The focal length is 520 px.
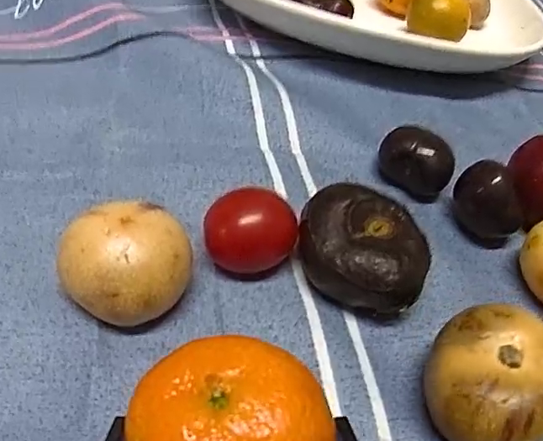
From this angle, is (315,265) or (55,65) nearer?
(315,265)

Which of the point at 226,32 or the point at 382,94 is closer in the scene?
the point at 382,94

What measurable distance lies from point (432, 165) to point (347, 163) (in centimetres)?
3.8

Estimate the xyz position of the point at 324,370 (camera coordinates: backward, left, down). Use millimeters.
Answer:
(-151, -16, 45)

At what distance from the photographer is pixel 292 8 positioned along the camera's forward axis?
0.805 feet

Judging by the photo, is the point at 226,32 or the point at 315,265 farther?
the point at 226,32

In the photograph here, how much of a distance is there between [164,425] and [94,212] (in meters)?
0.080

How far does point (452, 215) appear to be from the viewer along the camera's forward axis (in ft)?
0.687

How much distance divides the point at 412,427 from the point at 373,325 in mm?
37

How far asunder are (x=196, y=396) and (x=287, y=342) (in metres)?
0.066

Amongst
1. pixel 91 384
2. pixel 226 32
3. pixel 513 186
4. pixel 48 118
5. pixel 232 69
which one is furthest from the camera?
pixel 226 32

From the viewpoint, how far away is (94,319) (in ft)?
0.504

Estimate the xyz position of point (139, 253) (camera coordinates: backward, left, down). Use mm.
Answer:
(-143, 37, 9)

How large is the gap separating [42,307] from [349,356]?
100 millimetres

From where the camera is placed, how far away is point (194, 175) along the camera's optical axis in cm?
20.3

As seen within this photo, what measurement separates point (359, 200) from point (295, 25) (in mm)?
128

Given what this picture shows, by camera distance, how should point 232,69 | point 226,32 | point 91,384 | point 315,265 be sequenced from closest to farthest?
point 91,384, point 315,265, point 232,69, point 226,32

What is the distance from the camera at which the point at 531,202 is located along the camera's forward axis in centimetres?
19.7

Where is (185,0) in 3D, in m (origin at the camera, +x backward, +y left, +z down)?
(-0.321, 0.054, -0.149)

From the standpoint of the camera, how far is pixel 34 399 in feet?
0.434

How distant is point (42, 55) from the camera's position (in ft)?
0.849

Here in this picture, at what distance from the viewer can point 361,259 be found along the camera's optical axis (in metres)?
0.159

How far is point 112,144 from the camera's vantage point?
0.211 m
